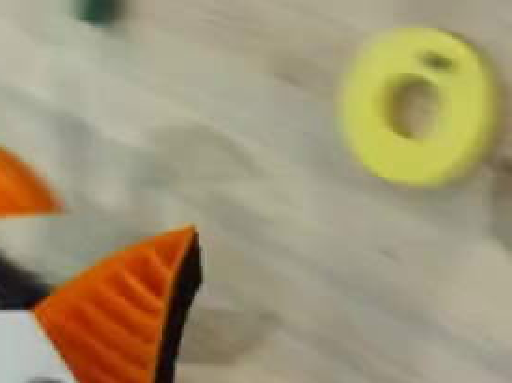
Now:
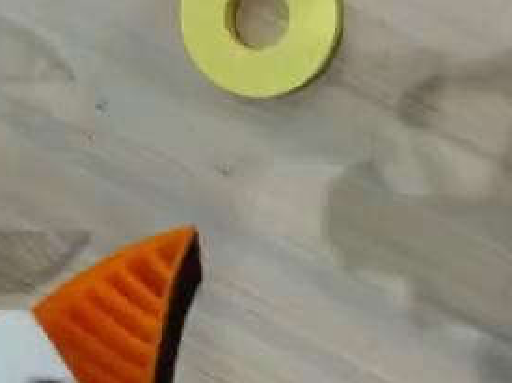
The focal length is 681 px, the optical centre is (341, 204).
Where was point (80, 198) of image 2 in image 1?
[270, 282]
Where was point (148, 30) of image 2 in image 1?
[320, 127]
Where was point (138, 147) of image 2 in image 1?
[316, 235]
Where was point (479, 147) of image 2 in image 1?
out of view
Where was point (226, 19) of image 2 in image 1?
[384, 113]
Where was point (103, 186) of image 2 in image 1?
[288, 271]
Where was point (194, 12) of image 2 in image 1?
[356, 109]
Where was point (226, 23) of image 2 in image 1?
[385, 116]
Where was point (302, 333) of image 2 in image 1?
out of view
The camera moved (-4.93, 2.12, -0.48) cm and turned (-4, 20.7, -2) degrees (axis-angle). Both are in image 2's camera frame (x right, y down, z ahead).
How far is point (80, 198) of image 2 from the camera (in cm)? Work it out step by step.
In image 1: (270, 282)
Lens distortion: small
With the camera's turn undone = (270, 282) rotated by (4, -20.7, 2) degrees = (-2, 232)
Disparity in x = -2 - 80 = -82 px
Pixels from centre = -2 - 341 = -343 px
Depth = (focal length × move right - pixels from centre × move ahead) / disparity = (681 × (-4.93) - (-343) × (-0.48)) / (-82) = (-3357.33 - 164.64) / (-82) = -3521.97 / (-82) = 43.0 cm
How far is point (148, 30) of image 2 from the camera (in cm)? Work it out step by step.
In image 1: (320, 127)
Lens distortion: small
With the camera's turn undone = (320, 127) rotated by (4, -20.7, 2) degrees = (62, 64)
Disparity in x = 62 - 148 = -86 px
Pixels from centre = 62 - 341 = -279 px
Depth = (focal length × move right - pixels from centre × move ahead) / disparity = (681 × (-4.93) - (-279) × (-0.48)) / (-86) = (-3357.33 - 133.92) / (-86) = -3491.25 / (-86) = 40.6 cm
